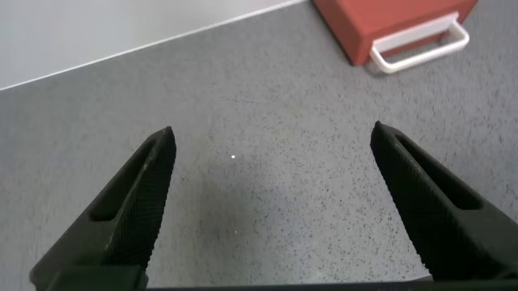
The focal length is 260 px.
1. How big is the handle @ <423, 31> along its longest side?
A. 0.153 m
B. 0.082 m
A. 0.153 m
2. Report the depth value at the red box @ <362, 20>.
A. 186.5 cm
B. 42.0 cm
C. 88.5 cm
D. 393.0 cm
B. 42.0 cm
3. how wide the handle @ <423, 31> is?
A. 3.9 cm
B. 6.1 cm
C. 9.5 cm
B. 6.1 cm
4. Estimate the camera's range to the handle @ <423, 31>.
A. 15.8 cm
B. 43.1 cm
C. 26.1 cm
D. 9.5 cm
B. 43.1 cm
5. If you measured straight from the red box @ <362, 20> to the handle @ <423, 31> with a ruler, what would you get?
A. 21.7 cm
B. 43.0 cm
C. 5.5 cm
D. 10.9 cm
D. 10.9 cm
